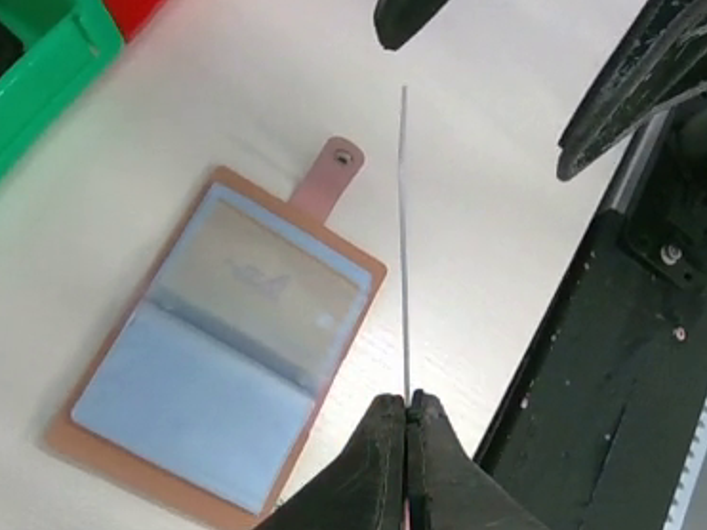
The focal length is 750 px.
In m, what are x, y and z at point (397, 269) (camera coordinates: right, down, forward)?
(0.024, 0.003, 0.410)

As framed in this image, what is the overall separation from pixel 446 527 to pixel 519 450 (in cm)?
34.2

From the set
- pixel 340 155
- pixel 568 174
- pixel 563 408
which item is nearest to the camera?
pixel 568 174

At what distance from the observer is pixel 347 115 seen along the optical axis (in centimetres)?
42.7

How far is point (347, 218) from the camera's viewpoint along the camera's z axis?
1.339ft

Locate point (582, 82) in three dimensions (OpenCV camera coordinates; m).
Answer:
(0.155, -0.122, 0.501)

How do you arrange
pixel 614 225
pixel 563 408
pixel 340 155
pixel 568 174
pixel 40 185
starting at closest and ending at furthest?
pixel 568 174, pixel 40 185, pixel 340 155, pixel 563 408, pixel 614 225

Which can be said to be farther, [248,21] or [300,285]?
[248,21]

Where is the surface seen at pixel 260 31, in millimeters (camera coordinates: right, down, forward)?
(-51, -127, 422)

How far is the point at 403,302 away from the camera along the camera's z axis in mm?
398

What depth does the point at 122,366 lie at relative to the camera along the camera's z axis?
338 mm

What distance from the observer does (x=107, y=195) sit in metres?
0.365

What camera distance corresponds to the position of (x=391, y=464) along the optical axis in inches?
4.03

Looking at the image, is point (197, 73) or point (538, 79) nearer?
point (197, 73)

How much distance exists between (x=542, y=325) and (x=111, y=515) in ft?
0.851

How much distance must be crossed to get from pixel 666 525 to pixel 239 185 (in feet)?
1.029

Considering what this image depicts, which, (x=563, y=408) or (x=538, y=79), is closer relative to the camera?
(x=563, y=408)

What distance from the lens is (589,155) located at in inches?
6.61

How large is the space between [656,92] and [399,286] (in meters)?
0.251

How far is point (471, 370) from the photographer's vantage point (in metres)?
0.409

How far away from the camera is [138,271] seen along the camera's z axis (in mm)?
360

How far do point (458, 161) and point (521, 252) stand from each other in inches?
2.61

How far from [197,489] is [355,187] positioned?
7.06 inches
